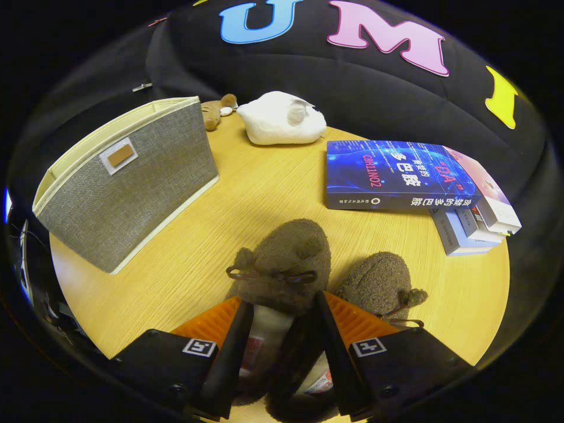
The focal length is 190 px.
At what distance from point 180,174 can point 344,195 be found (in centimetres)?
23.8

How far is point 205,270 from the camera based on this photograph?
0.728 feet

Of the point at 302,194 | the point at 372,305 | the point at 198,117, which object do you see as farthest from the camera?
the point at 302,194

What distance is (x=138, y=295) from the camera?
0.617 feet

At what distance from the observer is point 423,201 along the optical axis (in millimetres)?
231

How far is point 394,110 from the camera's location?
413 millimetres

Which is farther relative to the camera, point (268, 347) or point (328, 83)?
point (328, 83)

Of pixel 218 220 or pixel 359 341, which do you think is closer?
pixel 359 341

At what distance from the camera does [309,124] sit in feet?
1.125

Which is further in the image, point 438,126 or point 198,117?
point 438,126

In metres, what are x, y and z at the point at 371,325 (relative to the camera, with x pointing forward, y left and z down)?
(0.079, -0.048, 0.071)

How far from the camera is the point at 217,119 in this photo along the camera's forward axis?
479 millimetres

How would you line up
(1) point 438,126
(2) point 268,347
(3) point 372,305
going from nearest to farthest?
(2) point 268,347, (3) point 372,305, (1) point 438,126

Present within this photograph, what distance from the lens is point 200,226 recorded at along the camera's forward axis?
0.878ft

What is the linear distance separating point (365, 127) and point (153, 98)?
3.386 ft

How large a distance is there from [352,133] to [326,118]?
0.099 m

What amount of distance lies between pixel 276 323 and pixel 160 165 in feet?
0.793

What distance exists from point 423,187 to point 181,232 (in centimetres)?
36.9

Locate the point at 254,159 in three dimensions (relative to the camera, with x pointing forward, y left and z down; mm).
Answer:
(377, 56, -122)

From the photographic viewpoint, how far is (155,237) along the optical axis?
0.253m

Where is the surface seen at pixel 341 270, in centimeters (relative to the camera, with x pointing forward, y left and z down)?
(21.9, -7.2, 8.3)

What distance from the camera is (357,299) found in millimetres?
140

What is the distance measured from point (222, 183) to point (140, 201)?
15.5 cm
